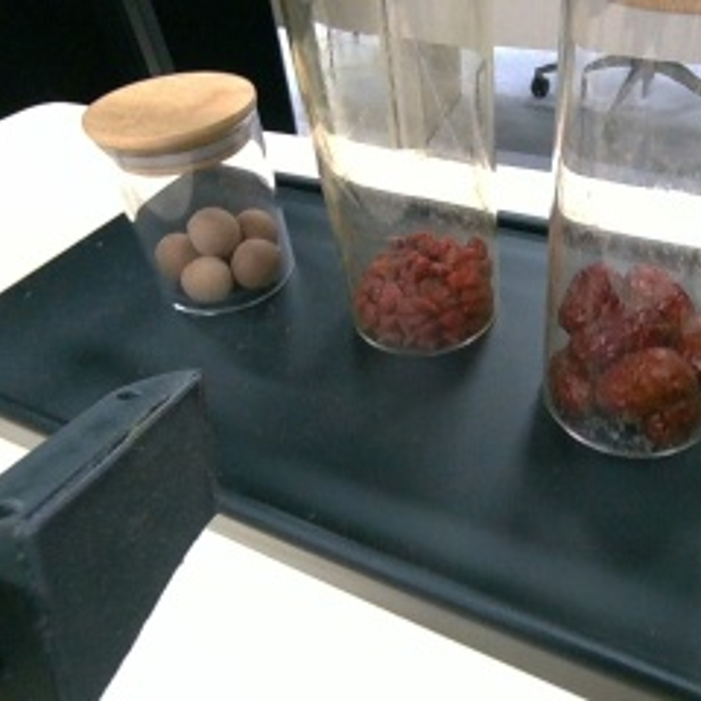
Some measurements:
Prompt: wondering how long the shorter jar located at (173, 124) is
(in inches) Leave out the unit.
Response: 4.0

Prompt: Would you mind estimating how wide the shorter jar located at (173, 124) is (inches)? Leave out the unit.
Response: 2.4

